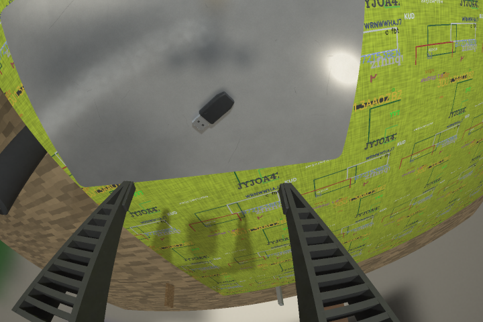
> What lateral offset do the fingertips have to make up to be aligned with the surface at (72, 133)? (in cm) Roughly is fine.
Left by 16 cm.
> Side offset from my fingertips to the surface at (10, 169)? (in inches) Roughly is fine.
Left by 16 in.
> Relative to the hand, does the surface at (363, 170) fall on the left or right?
Right.
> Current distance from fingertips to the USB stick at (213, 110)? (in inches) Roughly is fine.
4 in.
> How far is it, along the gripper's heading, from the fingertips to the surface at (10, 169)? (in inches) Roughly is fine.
5 in.
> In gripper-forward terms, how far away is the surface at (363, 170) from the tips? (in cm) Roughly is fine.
11 cm.
